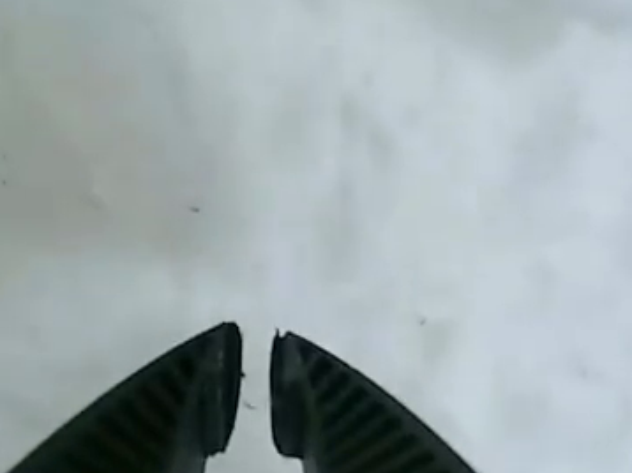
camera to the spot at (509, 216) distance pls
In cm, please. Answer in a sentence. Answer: The spot at (509, 216) lies at roughly 13.9cm from the camera.
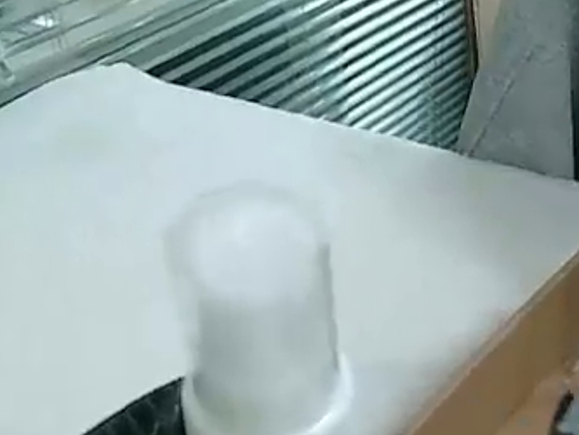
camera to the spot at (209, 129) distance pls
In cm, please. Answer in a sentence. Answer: The spot at (209, 129) lies at roughly 61.5cm from the camera.
